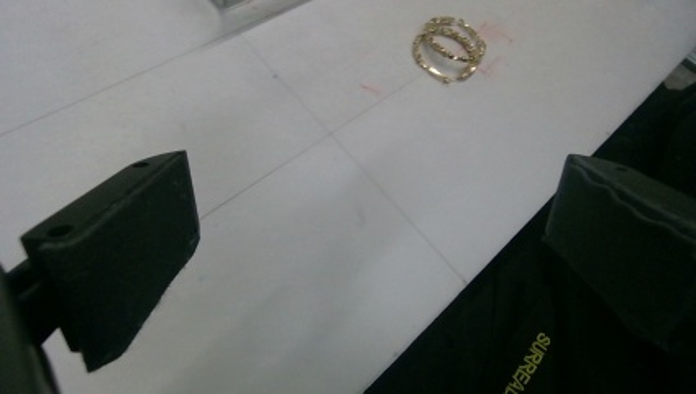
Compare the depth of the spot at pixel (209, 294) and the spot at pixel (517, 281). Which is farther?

The spot at pixel (517, 281).

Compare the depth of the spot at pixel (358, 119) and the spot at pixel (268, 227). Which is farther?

The spot at pixel (358, 119).

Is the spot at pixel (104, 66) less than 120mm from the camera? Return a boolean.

False

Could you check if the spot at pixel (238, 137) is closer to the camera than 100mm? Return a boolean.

False

